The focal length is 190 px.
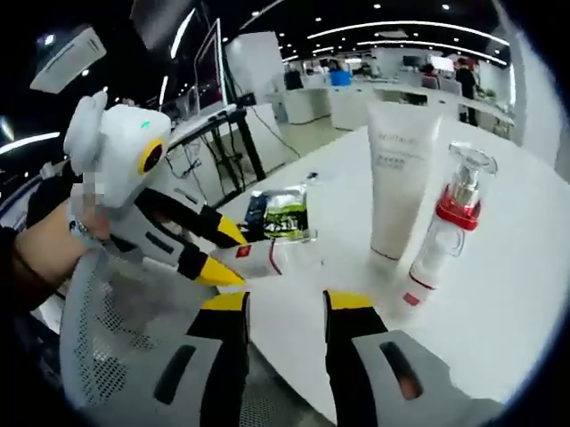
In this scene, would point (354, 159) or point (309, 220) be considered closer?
point (309, 220)

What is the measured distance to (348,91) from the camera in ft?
7.193

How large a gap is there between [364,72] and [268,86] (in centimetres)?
264.8

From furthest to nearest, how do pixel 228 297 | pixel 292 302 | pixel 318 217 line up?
pixel 318 217
pixel 292 302
pixel 228 297

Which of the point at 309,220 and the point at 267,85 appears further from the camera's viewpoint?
the point at 267,85

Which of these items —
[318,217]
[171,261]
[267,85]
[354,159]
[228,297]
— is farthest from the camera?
[267,85]

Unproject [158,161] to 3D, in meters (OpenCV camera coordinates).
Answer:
(-0.095, -0.036, 0.114)

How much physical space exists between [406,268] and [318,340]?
0.450 ft

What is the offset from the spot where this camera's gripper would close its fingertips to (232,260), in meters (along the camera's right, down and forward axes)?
(-0.062, -0.008, 0.040)

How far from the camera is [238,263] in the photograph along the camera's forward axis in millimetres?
165

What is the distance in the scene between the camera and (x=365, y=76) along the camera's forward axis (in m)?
3.638

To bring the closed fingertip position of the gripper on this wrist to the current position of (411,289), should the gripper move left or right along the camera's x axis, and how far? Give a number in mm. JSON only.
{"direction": "right", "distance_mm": 87}

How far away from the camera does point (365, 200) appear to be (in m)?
0.310

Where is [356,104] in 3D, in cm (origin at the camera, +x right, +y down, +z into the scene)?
(99.8, -150.9, 224.4)

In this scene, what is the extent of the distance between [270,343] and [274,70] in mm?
4536

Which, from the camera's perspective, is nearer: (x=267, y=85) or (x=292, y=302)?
(x=292, y=302)

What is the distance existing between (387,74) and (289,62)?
104.59 inches

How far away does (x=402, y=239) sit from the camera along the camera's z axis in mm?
156

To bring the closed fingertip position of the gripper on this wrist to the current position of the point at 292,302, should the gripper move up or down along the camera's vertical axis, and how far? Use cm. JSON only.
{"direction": "down", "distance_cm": 5.5}

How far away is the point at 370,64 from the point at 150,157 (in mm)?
5548

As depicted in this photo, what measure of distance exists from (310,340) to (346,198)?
0.241m

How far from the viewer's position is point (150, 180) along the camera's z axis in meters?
0.136

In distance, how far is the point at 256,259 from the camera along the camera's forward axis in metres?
0.159

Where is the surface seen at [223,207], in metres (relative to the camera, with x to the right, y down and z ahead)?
(-0.140, -0.006, 0.407)

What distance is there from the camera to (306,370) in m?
0.137

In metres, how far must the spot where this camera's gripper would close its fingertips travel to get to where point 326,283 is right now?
0.099

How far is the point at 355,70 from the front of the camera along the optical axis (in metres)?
3.774
